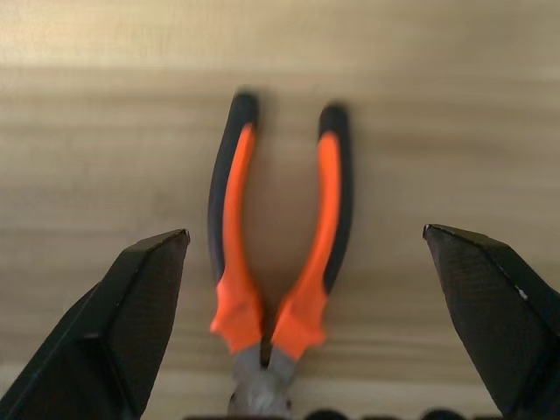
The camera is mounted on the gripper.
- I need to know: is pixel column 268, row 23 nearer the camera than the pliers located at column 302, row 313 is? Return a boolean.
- false
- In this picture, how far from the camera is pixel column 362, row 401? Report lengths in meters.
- about 0.149 m
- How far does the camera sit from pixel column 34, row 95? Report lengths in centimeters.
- about 15.5 cm
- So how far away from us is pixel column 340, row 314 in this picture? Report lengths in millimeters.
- about 151 mm
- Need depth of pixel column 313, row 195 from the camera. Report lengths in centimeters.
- about 15.1 cm
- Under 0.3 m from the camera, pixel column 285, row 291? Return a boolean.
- true
